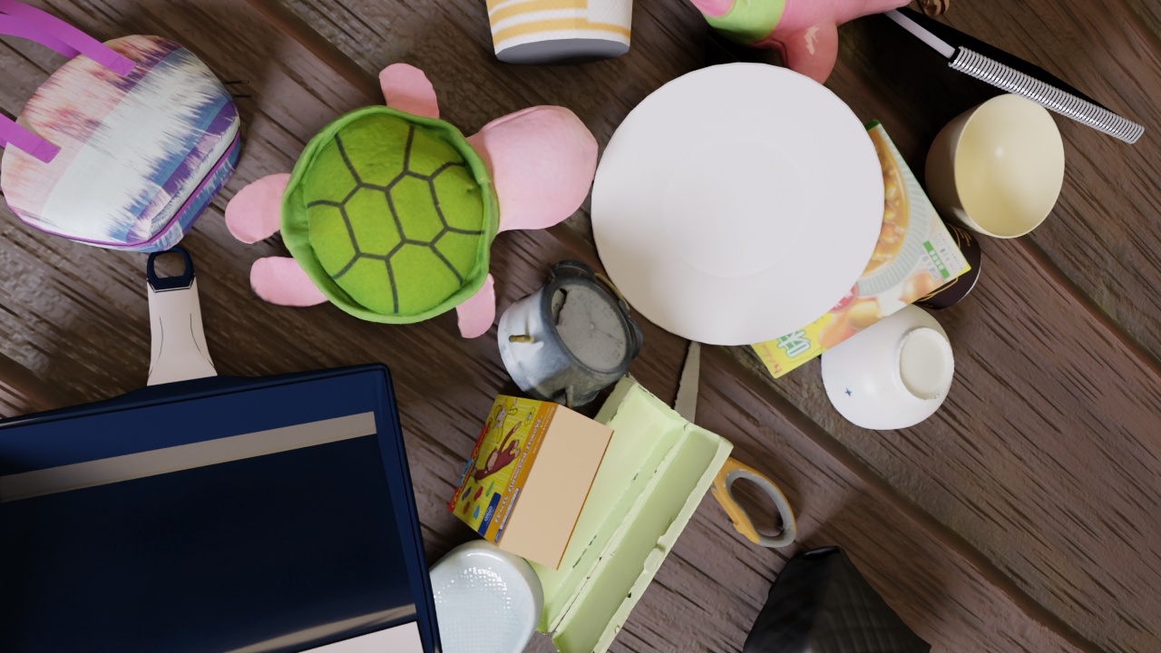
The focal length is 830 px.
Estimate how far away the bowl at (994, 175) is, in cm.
72.3
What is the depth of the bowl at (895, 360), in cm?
69.6
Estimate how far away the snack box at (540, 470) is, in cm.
54.2
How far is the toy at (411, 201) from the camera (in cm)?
54.3
